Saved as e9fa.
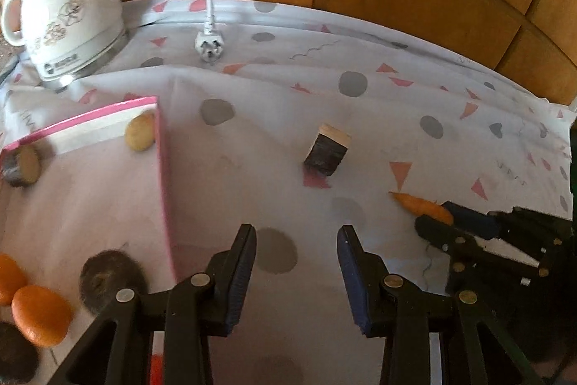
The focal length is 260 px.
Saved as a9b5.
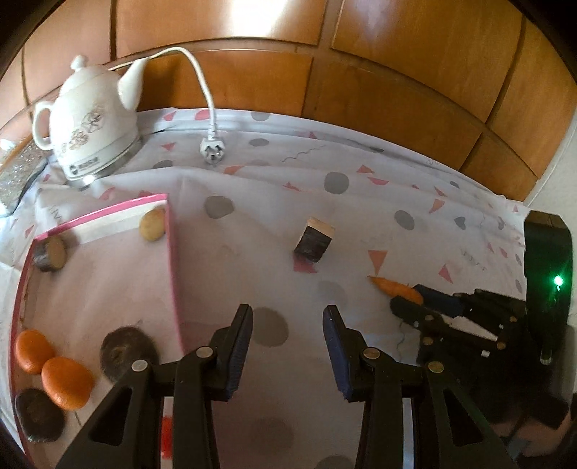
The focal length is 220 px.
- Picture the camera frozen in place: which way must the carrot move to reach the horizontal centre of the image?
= left
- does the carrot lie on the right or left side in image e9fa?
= right
